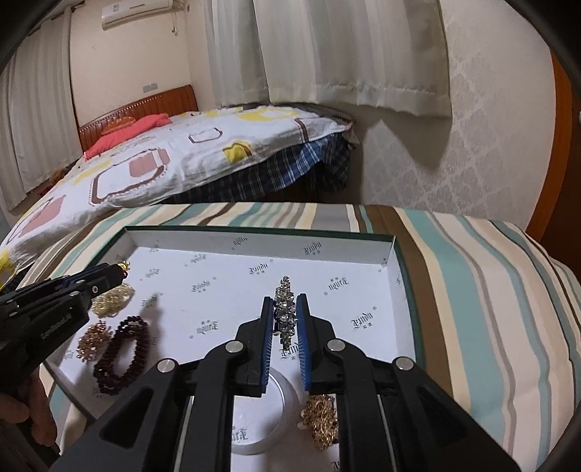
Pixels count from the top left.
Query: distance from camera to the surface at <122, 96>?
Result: Looks like 150.8 cm.
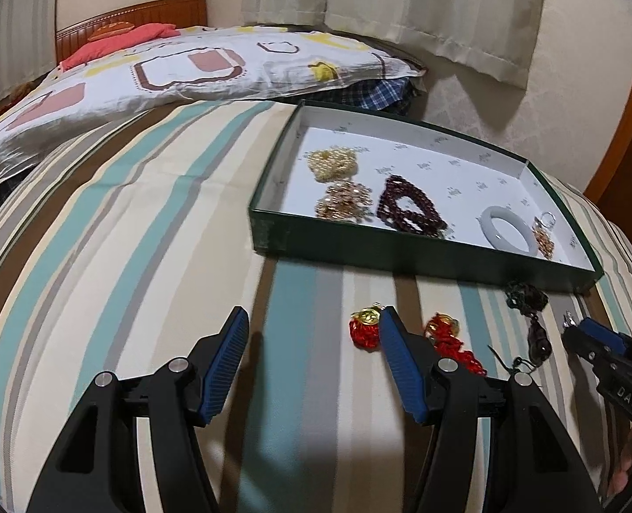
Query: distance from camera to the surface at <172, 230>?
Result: Looks like 17.4 cm.
